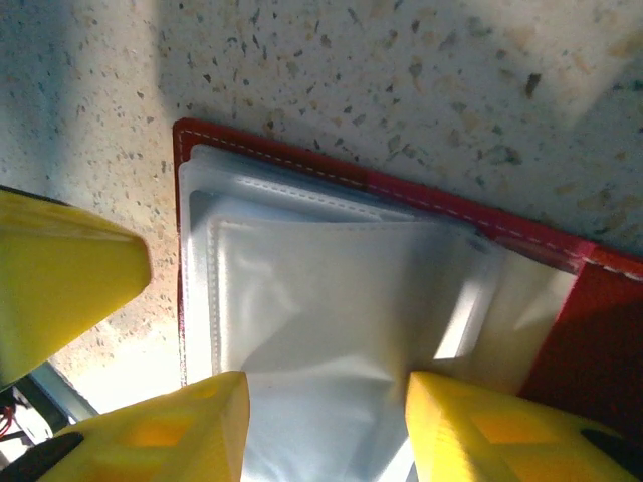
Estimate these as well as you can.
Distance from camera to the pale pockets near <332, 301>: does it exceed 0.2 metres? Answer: nope
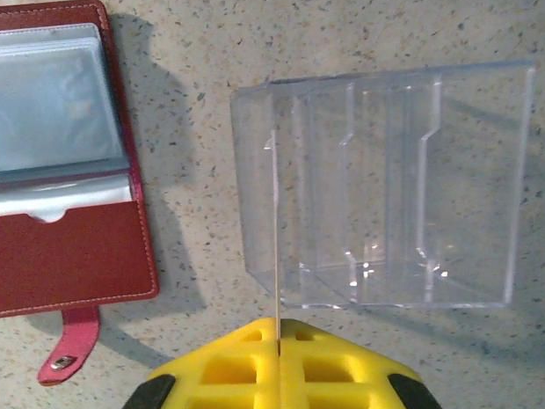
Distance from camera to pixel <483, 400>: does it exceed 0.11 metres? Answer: yep
